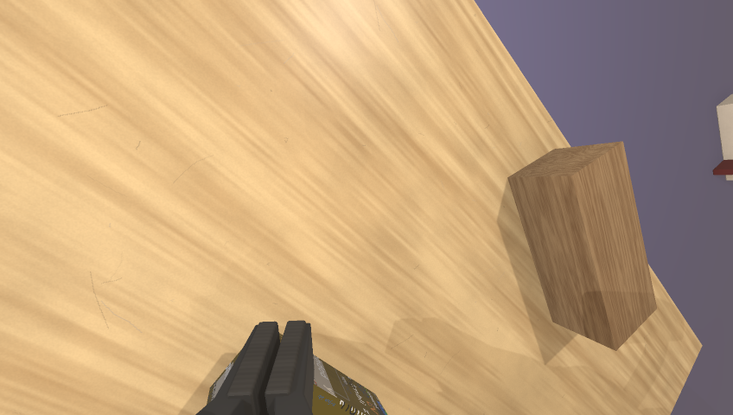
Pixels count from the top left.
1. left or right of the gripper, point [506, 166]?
Right
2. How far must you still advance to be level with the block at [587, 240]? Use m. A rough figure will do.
0.06 m
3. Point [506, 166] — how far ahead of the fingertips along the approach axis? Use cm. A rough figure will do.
10 cm
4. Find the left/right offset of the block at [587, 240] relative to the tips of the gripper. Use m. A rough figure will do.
Right 0.16 m
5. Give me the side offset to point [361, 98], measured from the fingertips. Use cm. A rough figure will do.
Right 3 cm
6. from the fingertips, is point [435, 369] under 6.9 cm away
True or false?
False
